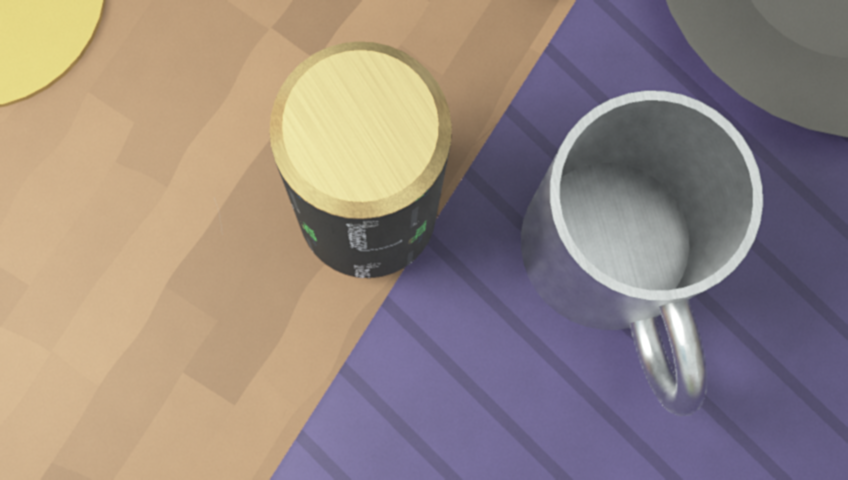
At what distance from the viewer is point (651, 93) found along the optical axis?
42.5 centimetres

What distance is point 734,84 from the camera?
19.97 inches

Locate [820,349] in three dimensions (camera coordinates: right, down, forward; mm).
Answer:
(153, 42, 508)

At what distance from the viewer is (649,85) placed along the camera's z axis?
0.52 meters

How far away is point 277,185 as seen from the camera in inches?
20.18

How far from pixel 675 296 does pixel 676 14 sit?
14.4cm

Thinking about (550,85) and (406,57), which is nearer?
(406,57)

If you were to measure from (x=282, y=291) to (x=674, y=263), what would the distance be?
15.1 cm

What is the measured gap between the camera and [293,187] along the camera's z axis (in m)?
0.38

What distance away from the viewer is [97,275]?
1.656 ft

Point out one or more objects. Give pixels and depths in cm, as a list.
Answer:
- can (362, 155): 37.8 cm

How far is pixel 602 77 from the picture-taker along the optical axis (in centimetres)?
52.4

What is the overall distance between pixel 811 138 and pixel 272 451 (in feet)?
0.80

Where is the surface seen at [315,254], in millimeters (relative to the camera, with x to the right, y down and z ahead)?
(-41, 5, 500)

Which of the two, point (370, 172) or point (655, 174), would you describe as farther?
point (655, 174)

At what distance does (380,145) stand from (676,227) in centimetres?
17.3

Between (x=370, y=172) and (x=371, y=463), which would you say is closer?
(x=370, y=172)

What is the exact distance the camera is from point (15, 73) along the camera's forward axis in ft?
1.68
